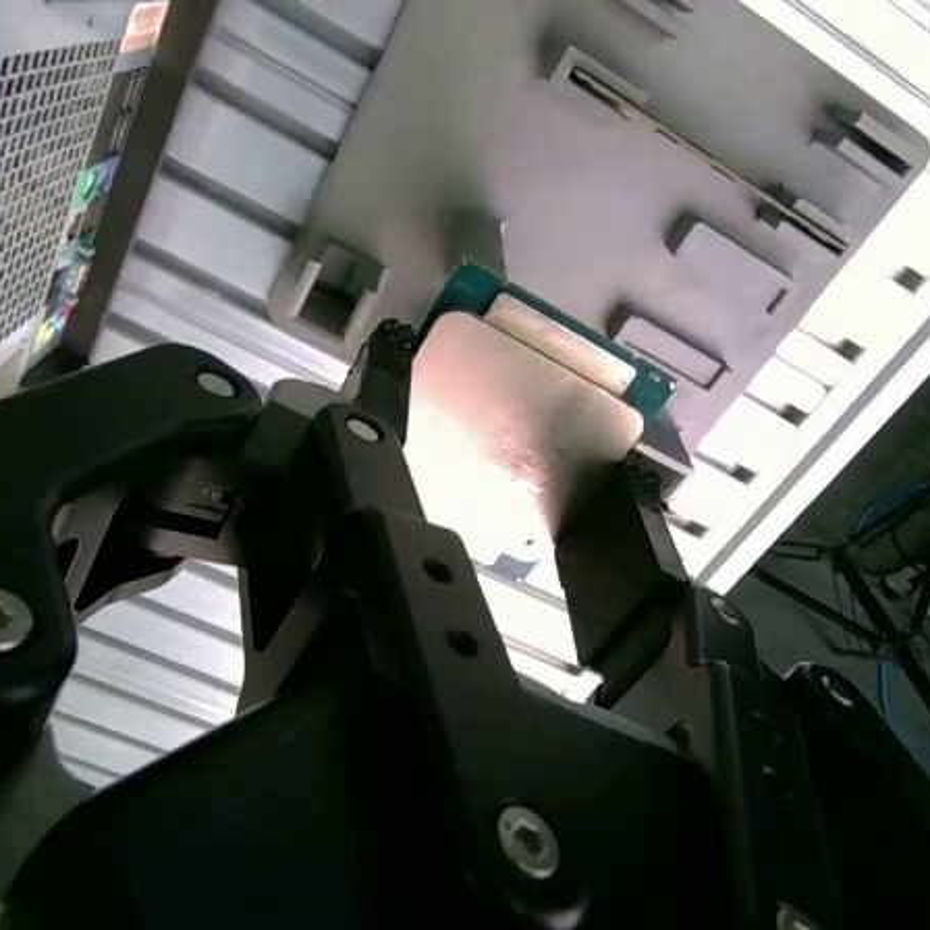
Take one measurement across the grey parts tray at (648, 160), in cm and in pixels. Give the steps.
Physical size ≈ 21.6 cm
Edge pixels: (364, 98), (808, 305)
Apparent size = √((808 − 364)² + (305 − 98)²) = 490 px
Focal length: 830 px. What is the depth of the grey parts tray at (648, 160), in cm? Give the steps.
Distance from the camera = focal length × physical size ÷ apparent size = 830 × 21.6 ÷ 490 = 36.6 cm
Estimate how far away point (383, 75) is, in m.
0.33
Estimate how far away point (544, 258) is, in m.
0.37
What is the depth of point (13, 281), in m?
0.29
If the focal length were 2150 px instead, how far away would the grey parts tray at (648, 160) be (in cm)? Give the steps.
Distance from the camera = focal length × physical size ÷ apparent size = 2150 × 21.6 ÷ 490 = 94.8 cm
